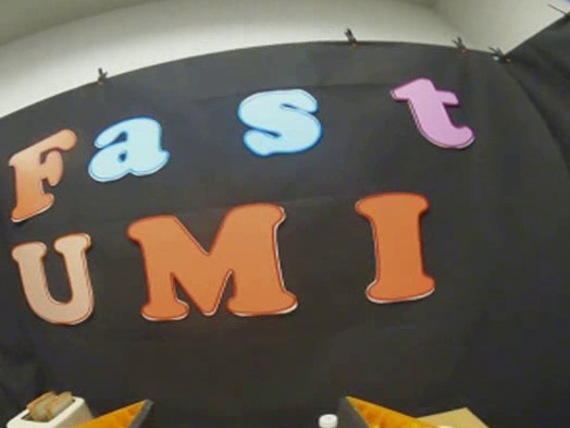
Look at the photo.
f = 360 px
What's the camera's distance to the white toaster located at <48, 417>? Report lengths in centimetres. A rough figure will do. 50 centimetres
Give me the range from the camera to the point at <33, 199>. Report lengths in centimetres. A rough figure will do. 80 centimetres
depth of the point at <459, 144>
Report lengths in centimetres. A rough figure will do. 80 centimetres
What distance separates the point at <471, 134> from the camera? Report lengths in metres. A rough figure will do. 0.80 metres
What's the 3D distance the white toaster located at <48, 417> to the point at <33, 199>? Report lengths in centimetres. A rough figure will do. 65 centimetres
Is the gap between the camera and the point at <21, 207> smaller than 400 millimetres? no
